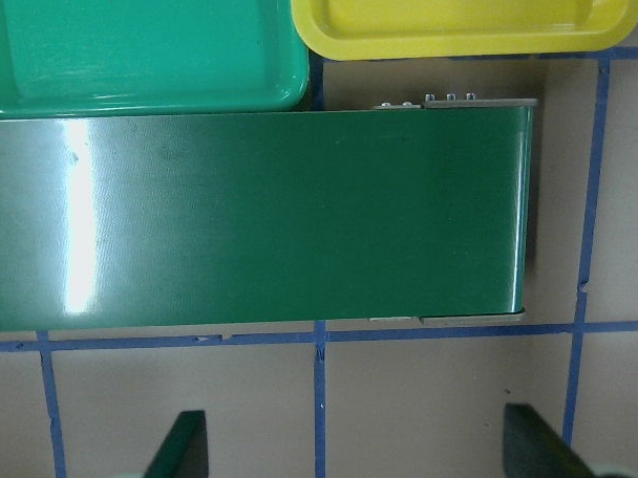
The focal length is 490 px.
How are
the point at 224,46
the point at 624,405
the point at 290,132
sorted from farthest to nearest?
the point at 624,405, the point at 224,46, the point at 290,132

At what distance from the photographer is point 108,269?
0.35 metres

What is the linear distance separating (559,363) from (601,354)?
1.59 inches

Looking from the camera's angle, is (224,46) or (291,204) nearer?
(291,204)

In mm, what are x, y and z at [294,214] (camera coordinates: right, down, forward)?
(-17, -17, 345)

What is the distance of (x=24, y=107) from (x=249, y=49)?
177mm

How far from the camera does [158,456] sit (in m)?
0.12

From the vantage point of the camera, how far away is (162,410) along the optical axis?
17.65 inches

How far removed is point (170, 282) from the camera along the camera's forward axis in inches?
13.84

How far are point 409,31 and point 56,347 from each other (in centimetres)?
40.3

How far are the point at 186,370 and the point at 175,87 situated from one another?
24.6 cm

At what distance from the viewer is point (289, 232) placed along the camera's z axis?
347 millimetres

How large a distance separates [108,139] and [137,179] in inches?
1.27

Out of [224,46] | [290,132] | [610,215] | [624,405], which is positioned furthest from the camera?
[624,405]

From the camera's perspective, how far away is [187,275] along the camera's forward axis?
0.35 m

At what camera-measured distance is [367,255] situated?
1.156ft

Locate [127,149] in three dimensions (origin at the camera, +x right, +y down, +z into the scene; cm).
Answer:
(-13.0, -6.1, 33.2)

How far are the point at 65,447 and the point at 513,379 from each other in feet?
1.39

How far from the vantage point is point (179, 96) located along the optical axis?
1.269 feet

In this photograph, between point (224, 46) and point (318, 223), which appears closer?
point (318, 223)

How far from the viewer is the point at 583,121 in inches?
16.06

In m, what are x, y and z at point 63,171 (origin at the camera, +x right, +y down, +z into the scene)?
(-0.175, -0.046, 0.333)

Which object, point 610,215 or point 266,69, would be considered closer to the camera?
point 266,69
